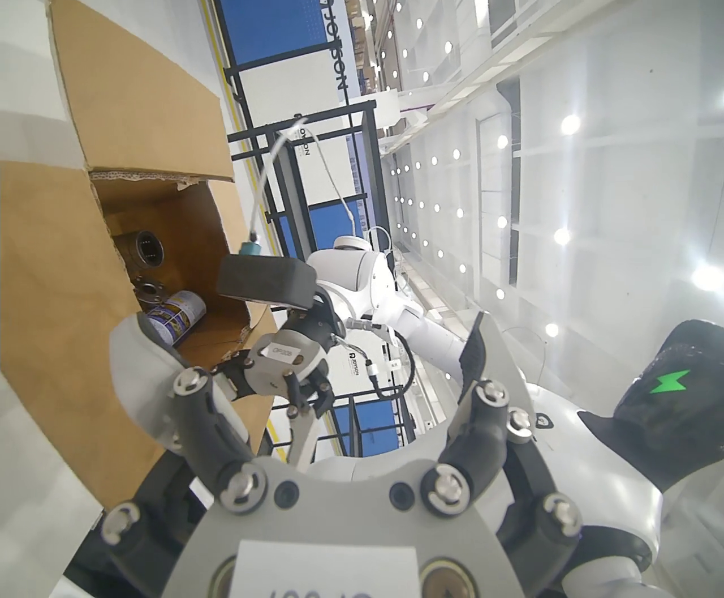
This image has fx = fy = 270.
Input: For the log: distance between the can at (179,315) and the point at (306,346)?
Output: 26 cm
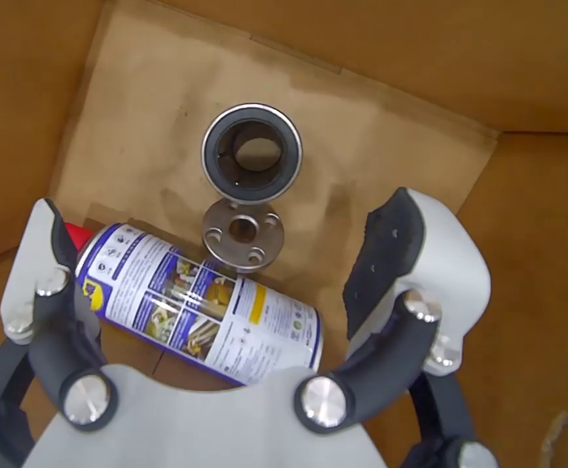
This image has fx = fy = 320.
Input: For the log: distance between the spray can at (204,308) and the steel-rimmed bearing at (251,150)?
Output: 11 cm
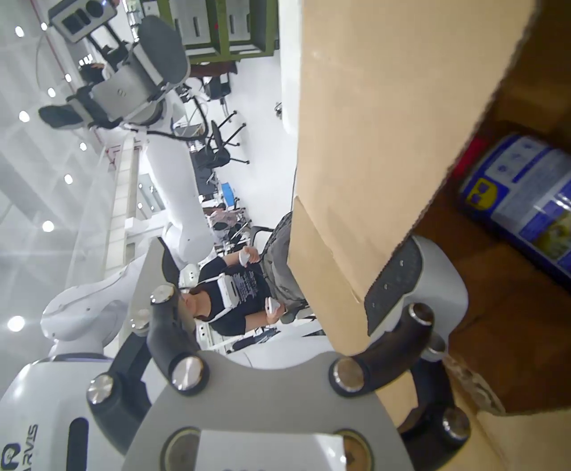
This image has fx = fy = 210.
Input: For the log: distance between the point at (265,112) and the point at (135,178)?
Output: 486 cm
